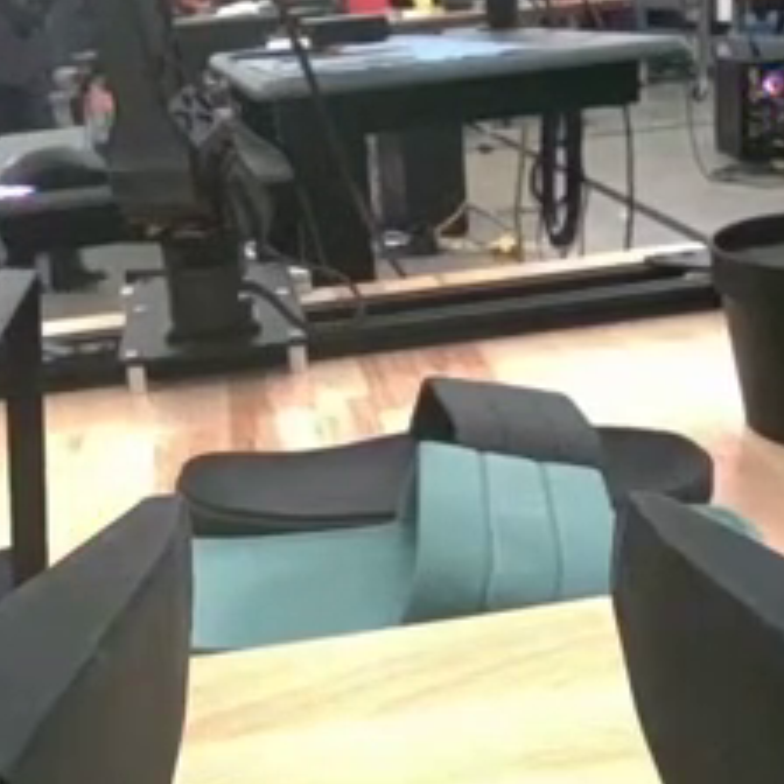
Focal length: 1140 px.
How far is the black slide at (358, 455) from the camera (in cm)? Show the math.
Physical span ≈ 23.4 cm
Edges: (182, 469), (667, 433)
Span in pixels = √((667 - 182)² + (469 - 433)²) = 486 px
Depth = focal length · physical span / span in pixels = 1140 · 23.4 / 486 = 54.9 cm
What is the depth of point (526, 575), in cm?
38.4
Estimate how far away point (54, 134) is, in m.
1.328
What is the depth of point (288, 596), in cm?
43.4
